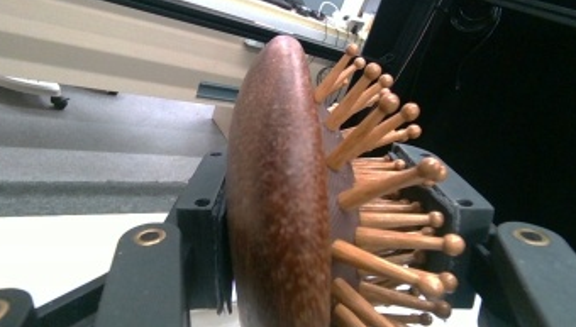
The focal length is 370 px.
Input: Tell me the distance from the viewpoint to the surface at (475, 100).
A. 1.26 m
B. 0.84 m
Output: A. 1.26 m
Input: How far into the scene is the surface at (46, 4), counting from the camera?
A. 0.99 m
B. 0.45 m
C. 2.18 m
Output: A. 0.99 m
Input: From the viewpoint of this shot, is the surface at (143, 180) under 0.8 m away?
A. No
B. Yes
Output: A. No
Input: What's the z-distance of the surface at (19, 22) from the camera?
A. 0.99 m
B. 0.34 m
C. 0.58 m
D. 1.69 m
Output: A. 0.99 m
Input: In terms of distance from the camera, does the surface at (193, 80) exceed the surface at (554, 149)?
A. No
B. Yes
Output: B. Yes
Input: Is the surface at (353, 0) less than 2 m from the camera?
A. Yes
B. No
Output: B. No
